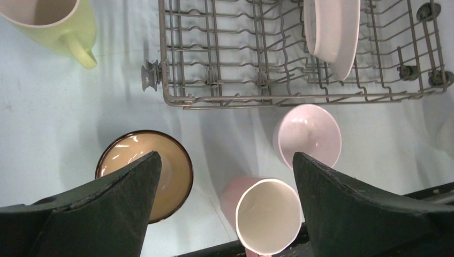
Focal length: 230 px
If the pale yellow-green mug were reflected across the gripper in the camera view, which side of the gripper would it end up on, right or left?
right
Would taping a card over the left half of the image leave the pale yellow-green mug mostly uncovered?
no
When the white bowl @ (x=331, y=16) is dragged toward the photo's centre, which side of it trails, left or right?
right
